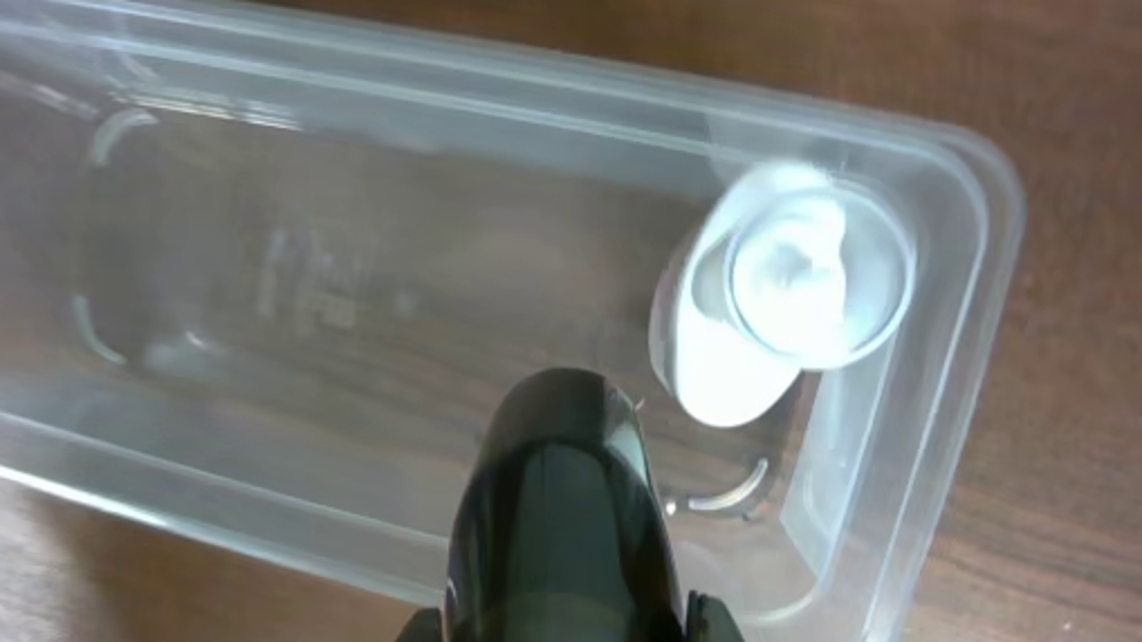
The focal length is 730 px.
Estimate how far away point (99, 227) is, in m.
0.296
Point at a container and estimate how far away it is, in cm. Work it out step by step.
Pixel: (227, 230)
Edges: (323, 574), (429, 37)
Size in pixels = √((429 - 323)² + (574 - 37)²) = 547 px
Actual size ≈ 21.2 cm
Distance = focal length · actual size / size in pixels = 730 · 21.2 / 547 = 28.3 cm
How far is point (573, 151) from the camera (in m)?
0.262
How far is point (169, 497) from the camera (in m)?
0.304
